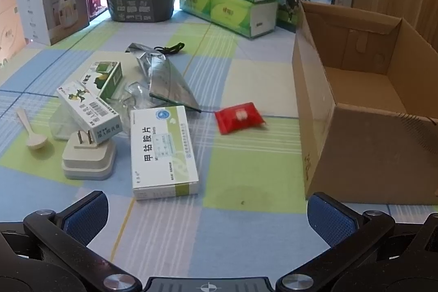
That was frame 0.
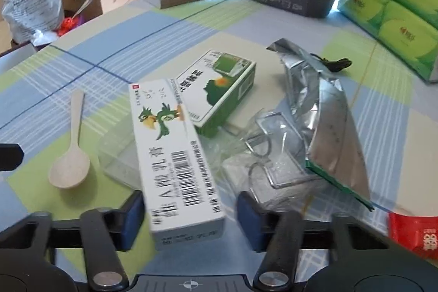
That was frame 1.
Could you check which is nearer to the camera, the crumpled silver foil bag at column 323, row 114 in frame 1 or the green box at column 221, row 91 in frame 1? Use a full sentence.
Measured from the camera, the closer of the crumpled silver foil bag at column 323, row 114 in frame 1 and the green box at column 221, row 91 in frame 1 is the crumpled silver foil bag.
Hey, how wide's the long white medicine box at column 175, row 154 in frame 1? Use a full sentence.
To fit around the long white medicine box at column 175, row 154 in frame 1, the fingers should spread 0.04 meters.
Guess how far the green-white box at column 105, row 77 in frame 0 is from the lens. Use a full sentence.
The camera is separated from the green-white box at column 105, row 77 in frame 0 by 0.47 meters.
